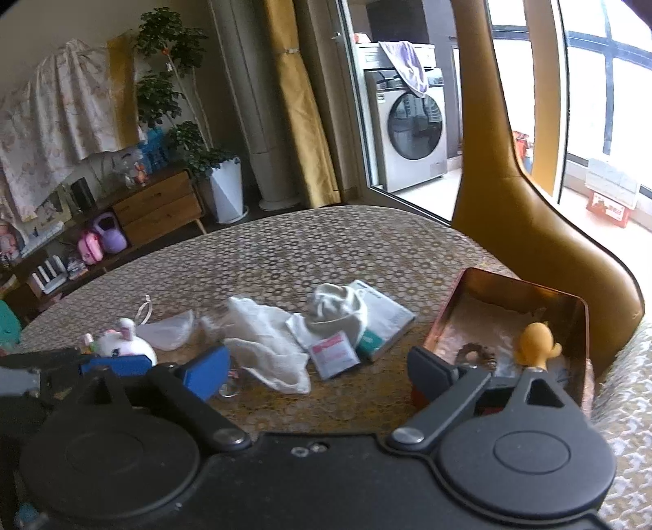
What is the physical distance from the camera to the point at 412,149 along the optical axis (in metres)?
1.84

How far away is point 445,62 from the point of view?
65.15 inches

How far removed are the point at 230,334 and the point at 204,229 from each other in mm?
1640

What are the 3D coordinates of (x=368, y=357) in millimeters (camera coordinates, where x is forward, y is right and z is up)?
(361, 57, -97)

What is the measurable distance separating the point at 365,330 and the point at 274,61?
1.64 meters

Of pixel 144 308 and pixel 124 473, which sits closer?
pixel 124 473

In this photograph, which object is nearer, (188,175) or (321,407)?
(321,407)

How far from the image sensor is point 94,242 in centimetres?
151.4

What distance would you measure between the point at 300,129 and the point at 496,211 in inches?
47.71

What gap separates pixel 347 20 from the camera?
1148 mm

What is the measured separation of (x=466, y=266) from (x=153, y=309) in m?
0.59

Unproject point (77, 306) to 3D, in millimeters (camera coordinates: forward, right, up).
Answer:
(615, -654, -74)

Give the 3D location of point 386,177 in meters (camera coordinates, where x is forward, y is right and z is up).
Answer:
(1.848, 0.419, 0.647)

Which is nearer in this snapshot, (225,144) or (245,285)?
(245,285)

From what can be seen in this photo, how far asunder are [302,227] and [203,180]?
1.30 metres

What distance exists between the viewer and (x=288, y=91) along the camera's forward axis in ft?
4.60

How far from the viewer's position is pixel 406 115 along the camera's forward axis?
1678 millimetres

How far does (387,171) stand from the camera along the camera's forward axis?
5.990 ft

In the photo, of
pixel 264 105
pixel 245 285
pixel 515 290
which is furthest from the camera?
pixel 264 105

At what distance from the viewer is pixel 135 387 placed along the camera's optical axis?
0.247 ft

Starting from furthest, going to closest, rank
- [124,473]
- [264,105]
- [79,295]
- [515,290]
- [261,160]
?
[261,160] > [264,105] > [79,295] > [515,290] > [124,473]

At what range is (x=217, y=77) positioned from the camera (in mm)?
1502

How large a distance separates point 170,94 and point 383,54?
130.0 centimetres
